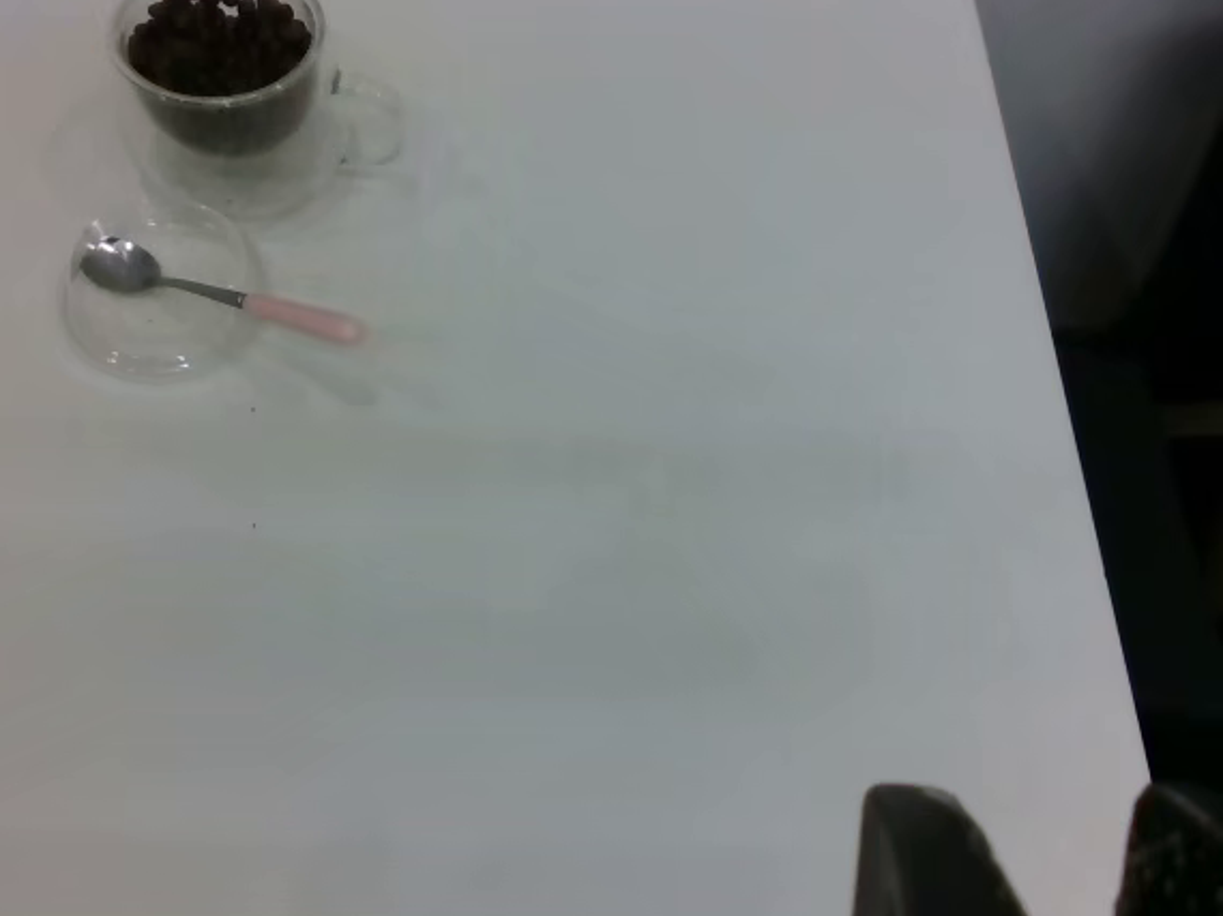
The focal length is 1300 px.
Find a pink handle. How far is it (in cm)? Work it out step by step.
Location: (325, 324)
Edge pixels: (244, 301), (364, 335)
Apparent size = sqrt((364 - 244)**2 + (335 - 301)**2) = 125 px
Actual size ~ 5.3 cm
Depth = focal length * actual size / apparent size = 1300 * 5.3 / 125 = 55.1 cm
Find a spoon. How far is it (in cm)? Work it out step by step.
Location: (114, 262)
Edge pixels: (82, 253), (350, 342)
Apparent size = sqrt((350 - 82)**2 + (342 - 253)**2) = 282 px
Actual size ~ 12.2 cm
Depth = focal length * actual size / apparent size = 1300 * 12.2 / 282 = 56.2 cm
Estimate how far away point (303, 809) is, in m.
0.459
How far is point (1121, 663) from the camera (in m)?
0.502
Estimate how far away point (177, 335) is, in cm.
54.9
